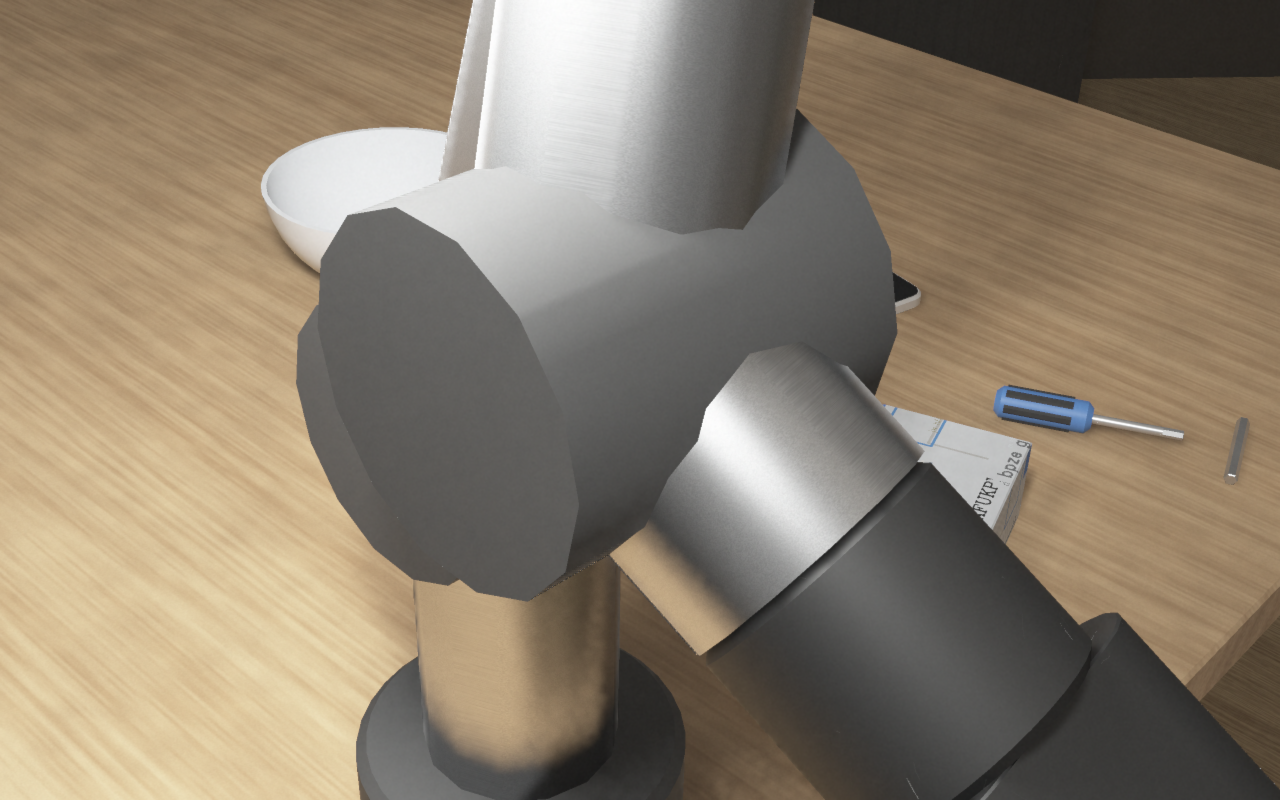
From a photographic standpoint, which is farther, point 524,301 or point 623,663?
point 623,663

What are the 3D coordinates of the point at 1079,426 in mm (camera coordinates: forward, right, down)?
(824, 220, 13)

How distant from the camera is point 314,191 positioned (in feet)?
3.190

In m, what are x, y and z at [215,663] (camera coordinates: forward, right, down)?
(0.681, -0.176, 0.109)

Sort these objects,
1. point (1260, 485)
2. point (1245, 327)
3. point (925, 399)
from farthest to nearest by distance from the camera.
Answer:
1. point (1245, 327)
2. point (925, 399)
3. point (1260, 485)

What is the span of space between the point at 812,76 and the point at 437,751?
2.462 ft

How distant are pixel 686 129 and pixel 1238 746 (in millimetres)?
190

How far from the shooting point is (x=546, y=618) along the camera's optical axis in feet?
1.743

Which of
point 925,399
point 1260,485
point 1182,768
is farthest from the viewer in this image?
point 925,399

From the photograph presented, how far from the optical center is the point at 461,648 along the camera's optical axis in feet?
1.778

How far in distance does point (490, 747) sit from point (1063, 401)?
0.390 m

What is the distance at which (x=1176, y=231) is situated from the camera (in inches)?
40.06

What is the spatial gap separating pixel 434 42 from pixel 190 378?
47.6 cm

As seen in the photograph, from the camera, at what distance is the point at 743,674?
36.1 centimetres

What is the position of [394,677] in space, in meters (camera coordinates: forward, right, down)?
(0.627, -0.093, 0.106)

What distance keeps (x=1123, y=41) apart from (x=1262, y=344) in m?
2.695

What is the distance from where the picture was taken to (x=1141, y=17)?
3.394 m

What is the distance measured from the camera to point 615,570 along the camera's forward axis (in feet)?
1.805

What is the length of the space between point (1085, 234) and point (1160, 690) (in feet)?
2.230

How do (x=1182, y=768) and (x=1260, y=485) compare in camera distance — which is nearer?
(x=1182, y=768)

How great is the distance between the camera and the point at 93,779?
2.058ft

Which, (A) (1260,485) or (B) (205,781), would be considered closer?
(B) (205,781)

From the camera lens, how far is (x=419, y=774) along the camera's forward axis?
0.586 m
